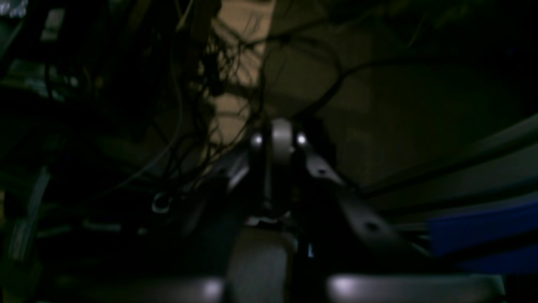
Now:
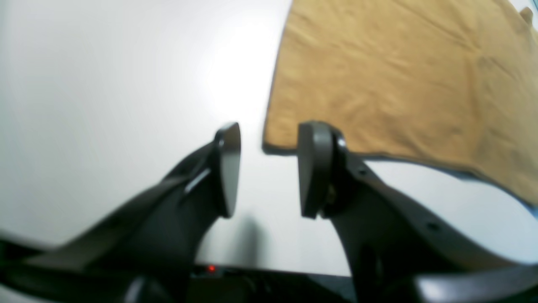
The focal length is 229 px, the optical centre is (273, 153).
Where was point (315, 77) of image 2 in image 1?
out of view
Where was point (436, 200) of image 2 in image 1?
out of view
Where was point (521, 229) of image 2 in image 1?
out of view
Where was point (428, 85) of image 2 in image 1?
out of view
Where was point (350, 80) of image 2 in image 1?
out of view
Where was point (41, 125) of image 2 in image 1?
out of view
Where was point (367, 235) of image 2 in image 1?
on the gripper
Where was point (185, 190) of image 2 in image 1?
on the gripper
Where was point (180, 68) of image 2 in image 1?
out of view
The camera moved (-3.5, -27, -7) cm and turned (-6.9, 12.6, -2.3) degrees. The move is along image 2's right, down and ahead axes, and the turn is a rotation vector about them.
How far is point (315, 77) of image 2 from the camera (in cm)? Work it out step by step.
Match in image 1: out of view, so can't triangulate
Depth ≈ 19.0 cm
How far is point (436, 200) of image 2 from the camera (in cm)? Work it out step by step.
Match in image 1: out of view, so can't triangulate
Depth ≈ 20.6 cm
